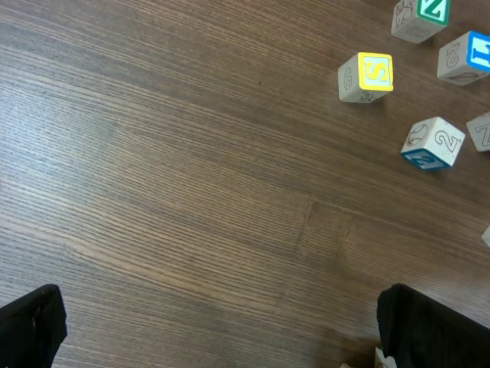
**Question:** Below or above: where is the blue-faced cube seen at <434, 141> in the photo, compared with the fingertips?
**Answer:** Above

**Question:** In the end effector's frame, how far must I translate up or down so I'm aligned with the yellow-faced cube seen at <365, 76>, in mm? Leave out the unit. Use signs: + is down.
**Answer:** -36

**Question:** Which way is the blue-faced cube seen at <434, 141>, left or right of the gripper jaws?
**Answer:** right

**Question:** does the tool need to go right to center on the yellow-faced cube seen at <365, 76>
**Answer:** Yes

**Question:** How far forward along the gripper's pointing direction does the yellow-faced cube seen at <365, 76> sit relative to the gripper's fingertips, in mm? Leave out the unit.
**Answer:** 192

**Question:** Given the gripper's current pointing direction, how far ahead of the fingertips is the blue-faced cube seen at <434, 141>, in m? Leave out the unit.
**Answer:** 0.179

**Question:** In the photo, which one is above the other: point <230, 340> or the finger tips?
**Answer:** The finger tips

